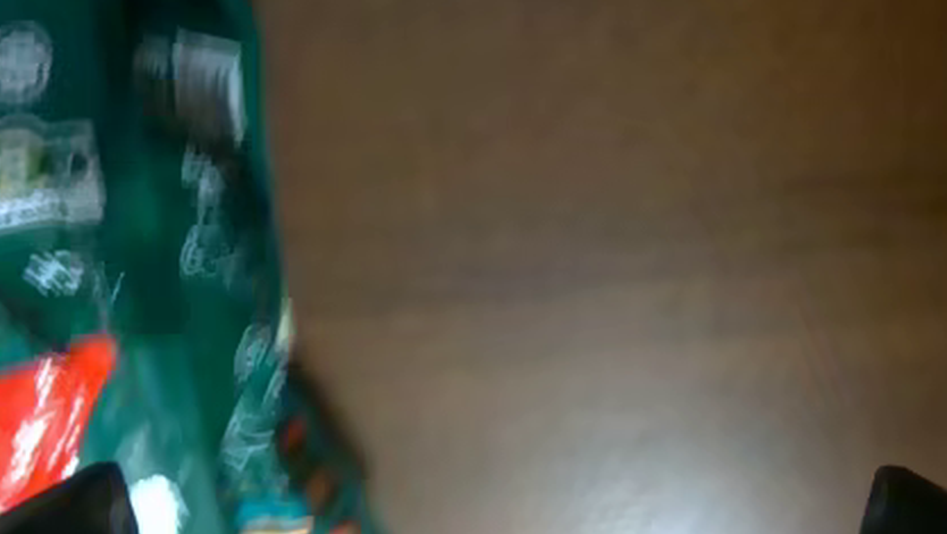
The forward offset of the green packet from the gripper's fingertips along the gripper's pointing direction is two inches.
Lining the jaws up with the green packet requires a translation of four inches left and one inch up.
